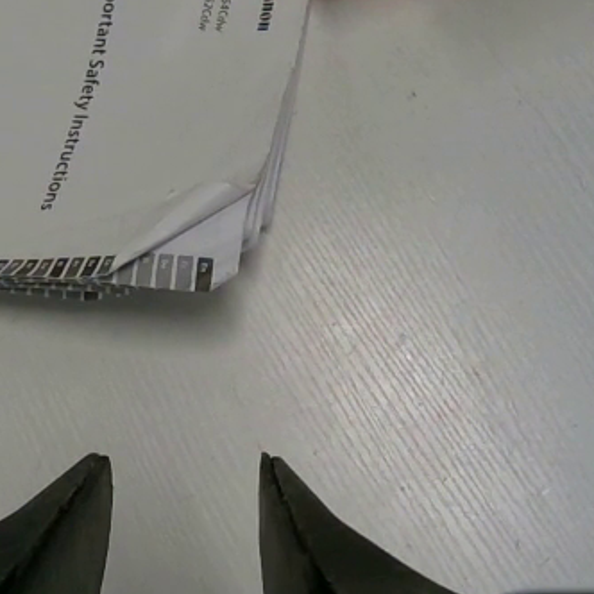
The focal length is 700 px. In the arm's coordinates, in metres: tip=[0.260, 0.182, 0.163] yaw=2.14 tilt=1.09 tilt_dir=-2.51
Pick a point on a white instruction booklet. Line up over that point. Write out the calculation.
White instruction booklet: at (0, 124)
Where the gripper would land: (239, 504)
Gap right in the image ≈ -0.113 m
Gap up in the image ≈ 0.177 m
Image right, in the arm's axes = (cos(yaw), sin(yaw)) = (cos(2.14), sin(2.14)) = (-0.539, 0.842)
Image up, in the arm's axes = (-sin(yaw), cos(yaw)) = (-0.842, -0.539)
Move = gap right · image right + gap up · image up = -0.113 · (-0.539, 0.842) + 0.177 · (-0.842, -0.539) = (-0.088, -0.191) m
Target = tip + move = (0.260, 0.182) + (-0.088, -0.191) = (0.172, -0.009) m
Length of the move = √((-0.088)² + (-0.191)²) = 0.210 m
Already lined up (within 0.02 m)? 0.210 ≥ 0.02, so no
